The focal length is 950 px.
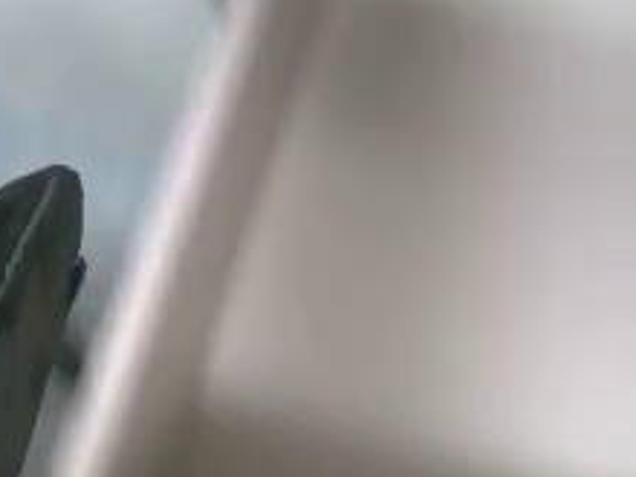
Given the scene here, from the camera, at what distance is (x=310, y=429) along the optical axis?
541 millimetres

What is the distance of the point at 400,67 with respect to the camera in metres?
0.541

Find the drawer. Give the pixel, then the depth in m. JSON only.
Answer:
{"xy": [521, 273], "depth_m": 0.519}

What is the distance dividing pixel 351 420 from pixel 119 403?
155mm

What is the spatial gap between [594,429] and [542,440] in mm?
29

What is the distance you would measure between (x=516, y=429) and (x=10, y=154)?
656 millimetres

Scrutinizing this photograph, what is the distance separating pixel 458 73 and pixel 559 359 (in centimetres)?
17.1

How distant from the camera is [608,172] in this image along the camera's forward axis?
0.518 metres

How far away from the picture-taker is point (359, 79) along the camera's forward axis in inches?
21.38

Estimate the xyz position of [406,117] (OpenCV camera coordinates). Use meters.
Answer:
(0.051, -0.070, 0.538)

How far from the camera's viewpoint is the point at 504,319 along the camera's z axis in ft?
1.706

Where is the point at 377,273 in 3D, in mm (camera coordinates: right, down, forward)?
(34, 19, 533)

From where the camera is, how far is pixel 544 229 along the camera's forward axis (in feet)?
1.705

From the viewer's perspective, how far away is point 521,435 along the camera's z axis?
0.518m

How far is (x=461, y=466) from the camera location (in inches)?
20.67
